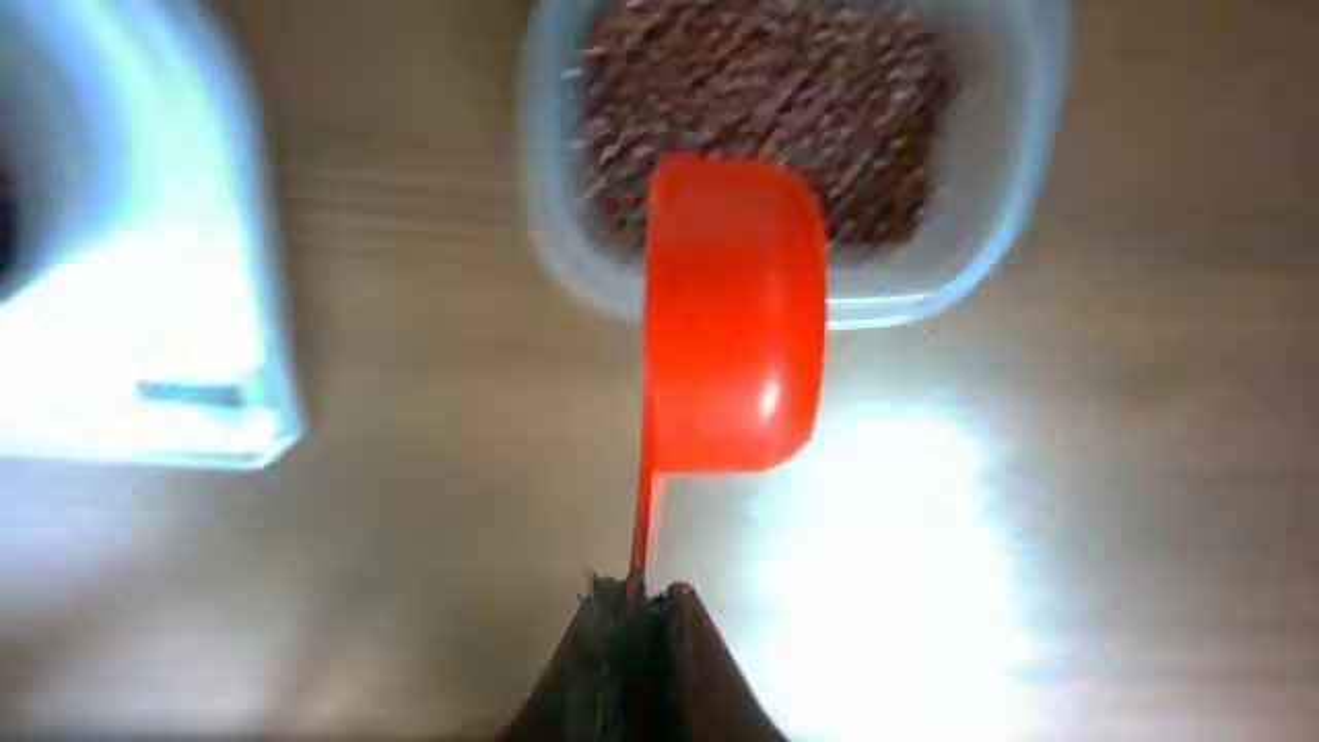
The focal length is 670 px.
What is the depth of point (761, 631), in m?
0.37
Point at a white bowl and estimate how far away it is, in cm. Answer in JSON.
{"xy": [1004, 34], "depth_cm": 20.3}
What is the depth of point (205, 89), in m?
0.25
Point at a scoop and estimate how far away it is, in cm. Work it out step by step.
Pixel: (734, 240)
Edges: (644, 372), (821, 381)
Apparent size = sqrt((821 - 644)^2 + (381 - 372)^2) = 177 px
Real size ≈ 3.0 cm
Distance = focal length * real size / apparent size = 670 * 3.0 / 177 = 11.4 cm
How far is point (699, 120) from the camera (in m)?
0.23
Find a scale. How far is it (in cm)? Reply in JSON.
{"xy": [145, 328], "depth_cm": 28.3}
